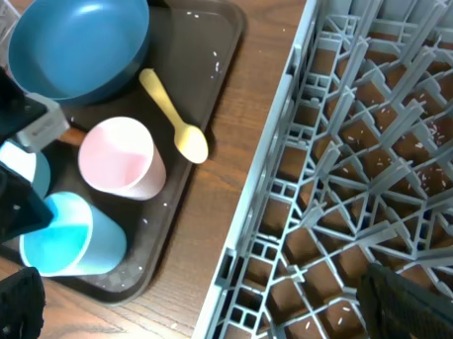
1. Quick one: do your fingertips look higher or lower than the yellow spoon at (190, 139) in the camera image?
lower
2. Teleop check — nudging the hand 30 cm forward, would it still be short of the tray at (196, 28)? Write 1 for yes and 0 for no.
1
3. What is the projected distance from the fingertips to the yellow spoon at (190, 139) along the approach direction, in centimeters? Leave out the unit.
27.9
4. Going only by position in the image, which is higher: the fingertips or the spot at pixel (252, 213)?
the spot at pixel (252, 213)
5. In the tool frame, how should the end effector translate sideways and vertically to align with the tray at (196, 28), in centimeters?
left by 0.1 / up by 7.4
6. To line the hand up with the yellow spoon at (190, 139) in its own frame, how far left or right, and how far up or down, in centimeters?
left by 0.7 / down by 4.3
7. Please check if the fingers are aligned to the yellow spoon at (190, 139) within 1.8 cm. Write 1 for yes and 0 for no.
0
